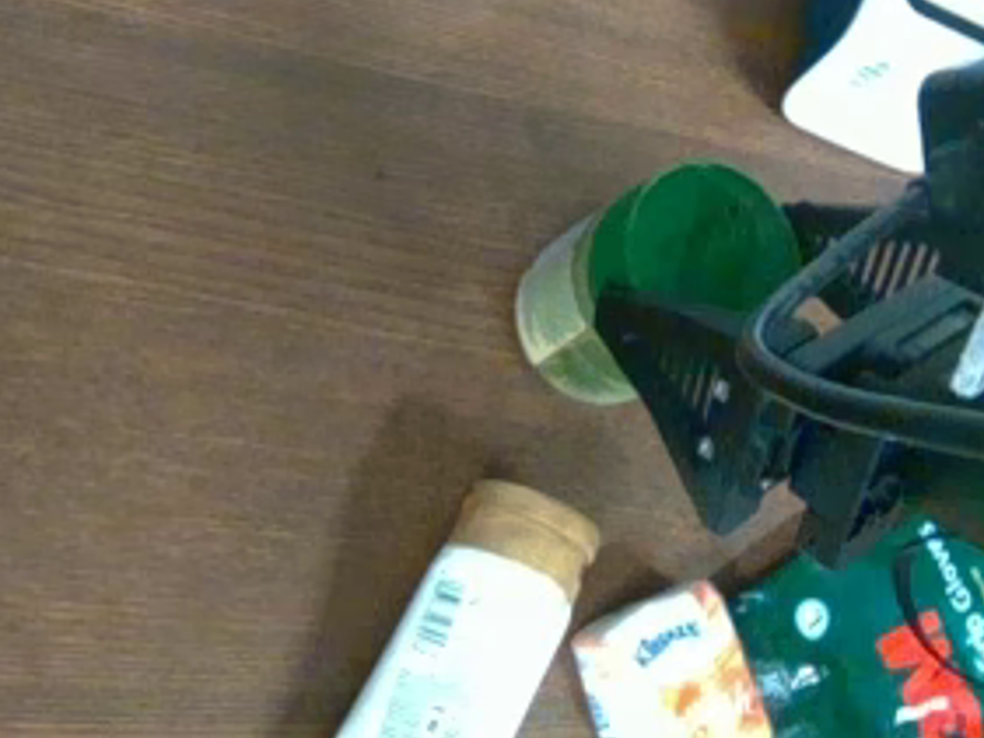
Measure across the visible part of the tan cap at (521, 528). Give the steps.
Real size ≈ 4.4 cm
Edge pixels: (468, 501), (586, 562)
Size in pixels = √((586 − 468)² + (562 − 501)²) = 133 px
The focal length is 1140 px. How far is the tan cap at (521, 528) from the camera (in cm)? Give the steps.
Distance = focal length × real size ÷ size in pixels = 1140 × 4.4 ÷ 133 = 37.7 cm
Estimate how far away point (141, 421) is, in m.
0.38
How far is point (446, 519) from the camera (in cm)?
41.1
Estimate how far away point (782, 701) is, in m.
0.43
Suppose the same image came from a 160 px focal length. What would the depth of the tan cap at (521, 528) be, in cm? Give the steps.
Distance = focal length × real size ÷ size in pixels = 160 × 4.4 ÷ 133 = 5.3 cm
